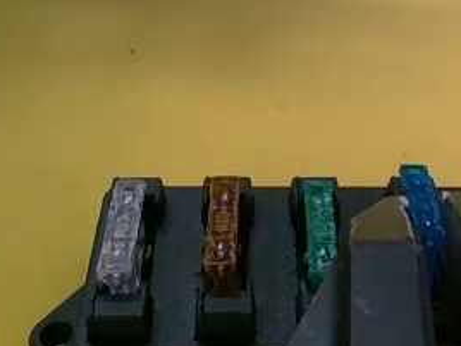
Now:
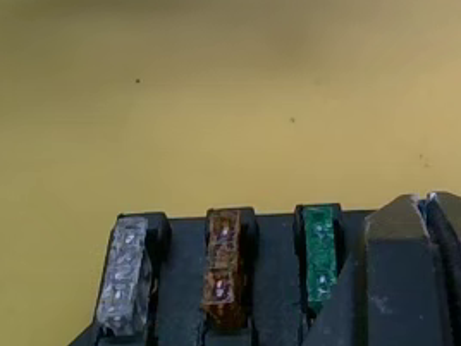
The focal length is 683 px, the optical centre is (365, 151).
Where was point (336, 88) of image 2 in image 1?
[328, 79]
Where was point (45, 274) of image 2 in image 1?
[15, 228]
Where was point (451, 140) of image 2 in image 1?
[437, 142]
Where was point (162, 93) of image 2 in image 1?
[154, 65]
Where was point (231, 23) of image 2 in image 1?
[231, 5]
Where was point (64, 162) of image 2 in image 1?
[48, 121]
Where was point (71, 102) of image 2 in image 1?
[62, 63]
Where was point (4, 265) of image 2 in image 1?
out of view
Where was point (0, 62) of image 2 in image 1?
out of view
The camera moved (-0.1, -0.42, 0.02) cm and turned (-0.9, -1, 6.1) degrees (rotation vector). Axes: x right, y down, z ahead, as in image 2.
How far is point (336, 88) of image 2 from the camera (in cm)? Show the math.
Match in image 1: (328, 79)
Lens distortion: small
Without the rotation = (328, 79) rotated by (0.9, 1, -6.1) degrees = (332, 72)
Disparity in y = 72 - 88 = -16 px
Pixels from centre = 72 - 151 = -79 px
Depth = (focal length * move down - pixels from centre * move ahead) / disparity = (683 * (-0.42) - (-79) * 0.02) / (-16) = (-286.86 - (-1.58)) / (-16) = -285.28 / (-16) = 17.8 cm
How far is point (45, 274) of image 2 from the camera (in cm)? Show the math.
Match in image 1: (15, 228)
Lens distortion: small
Without the rotation = (15, 228) rotated by (0.9, 1, -6.1) degrees = (40, 252)
Disparity in y = 252 - 274 = -22 px
Pixels from centre = 252 - 151 = 101 px
Depth = (focal length * move down - pixels from centre * move ahead) / disparity = (683 * (-0.42) - 101 * 0.02) / (-22) = (-286.86 - 2.02) / (-22) = -288.88 / (-22) = 13.1 cm
